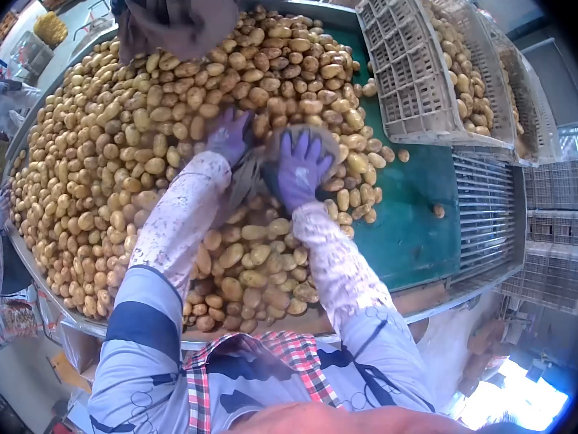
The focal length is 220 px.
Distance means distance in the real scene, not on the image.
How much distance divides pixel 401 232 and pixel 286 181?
1.258ft

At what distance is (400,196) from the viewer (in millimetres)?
583

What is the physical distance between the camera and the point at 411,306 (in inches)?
20.84

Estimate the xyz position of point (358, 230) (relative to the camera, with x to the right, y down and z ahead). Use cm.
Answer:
(18.1, 3.4, 56.0)

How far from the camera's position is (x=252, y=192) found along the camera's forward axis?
40.8cm

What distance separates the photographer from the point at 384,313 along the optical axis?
0.261m

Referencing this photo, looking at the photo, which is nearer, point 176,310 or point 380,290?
point 176,310

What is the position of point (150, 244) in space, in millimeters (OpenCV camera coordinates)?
(-168, 33, 231)

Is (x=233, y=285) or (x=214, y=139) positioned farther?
(x=233, y=285)

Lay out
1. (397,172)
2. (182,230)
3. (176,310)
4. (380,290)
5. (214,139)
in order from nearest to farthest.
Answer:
(176,310), (182,230), (380,290), (214,139), (397,172)

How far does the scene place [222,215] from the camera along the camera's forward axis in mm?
422

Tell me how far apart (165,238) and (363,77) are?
0.694 m

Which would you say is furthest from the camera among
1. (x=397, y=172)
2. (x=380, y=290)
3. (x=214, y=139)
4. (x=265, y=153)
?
(x=397, y=172)

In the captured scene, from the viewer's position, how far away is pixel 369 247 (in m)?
0.563

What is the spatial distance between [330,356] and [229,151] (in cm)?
36.2

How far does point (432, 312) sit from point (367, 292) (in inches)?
15.63

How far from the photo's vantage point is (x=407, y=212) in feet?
1.923

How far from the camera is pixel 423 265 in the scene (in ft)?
1.911

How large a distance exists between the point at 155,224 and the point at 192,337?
0.329m

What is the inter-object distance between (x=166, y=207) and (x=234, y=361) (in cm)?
23.2

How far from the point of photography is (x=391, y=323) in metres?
0.246

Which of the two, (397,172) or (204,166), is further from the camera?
(397,172)

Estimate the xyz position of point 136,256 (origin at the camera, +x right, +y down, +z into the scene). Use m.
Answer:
(-0.182, 0.047, 0.218)
